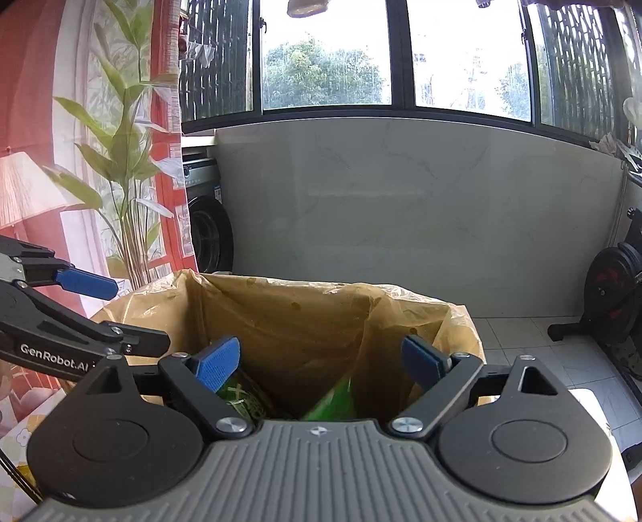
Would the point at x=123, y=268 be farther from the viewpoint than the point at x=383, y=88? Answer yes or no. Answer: No.
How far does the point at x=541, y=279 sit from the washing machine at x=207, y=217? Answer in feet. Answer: 5.6 feet.
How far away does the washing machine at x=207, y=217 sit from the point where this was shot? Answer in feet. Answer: 4.1 feet.
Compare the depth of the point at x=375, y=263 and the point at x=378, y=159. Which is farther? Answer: The point at x=375, y=263.
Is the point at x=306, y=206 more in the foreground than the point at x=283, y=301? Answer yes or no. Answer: No.
